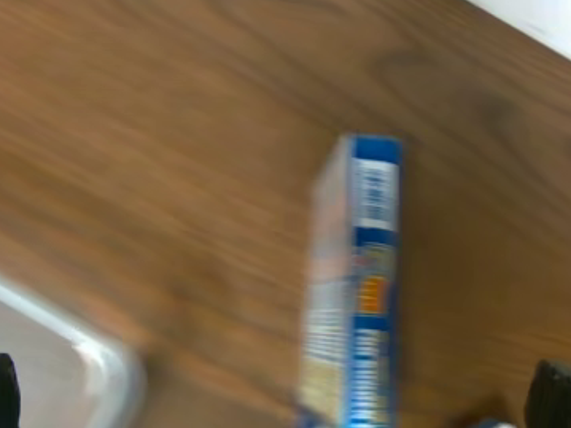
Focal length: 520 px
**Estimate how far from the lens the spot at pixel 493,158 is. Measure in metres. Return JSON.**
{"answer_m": 0.39}

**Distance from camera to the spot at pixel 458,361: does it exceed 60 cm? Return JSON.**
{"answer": false}

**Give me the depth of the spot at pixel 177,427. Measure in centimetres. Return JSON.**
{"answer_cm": 31}

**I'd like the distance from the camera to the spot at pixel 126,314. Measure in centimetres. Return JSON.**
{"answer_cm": 31}

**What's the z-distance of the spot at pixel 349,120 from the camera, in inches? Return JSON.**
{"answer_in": 15}

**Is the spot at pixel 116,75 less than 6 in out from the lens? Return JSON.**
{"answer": false}

